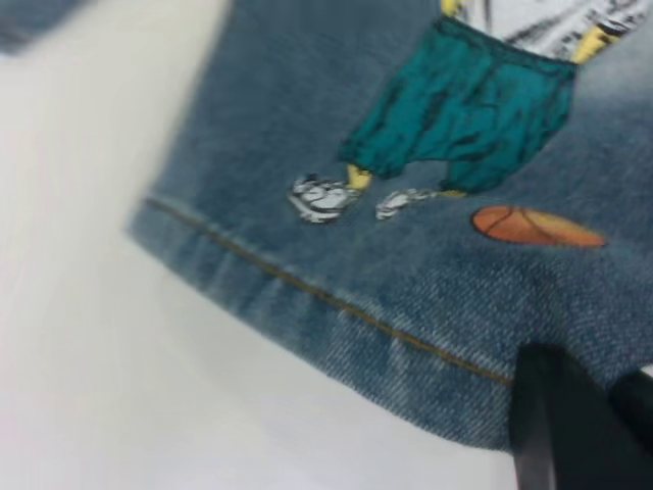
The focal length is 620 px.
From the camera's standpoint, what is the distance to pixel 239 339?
0.890ft

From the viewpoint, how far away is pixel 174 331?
27.8 cm

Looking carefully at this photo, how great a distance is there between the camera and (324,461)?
0.267 m

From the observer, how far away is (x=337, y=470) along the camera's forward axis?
26.6 cm

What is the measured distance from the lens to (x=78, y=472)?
0.297 meters

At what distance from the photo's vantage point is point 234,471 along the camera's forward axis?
27.7cm
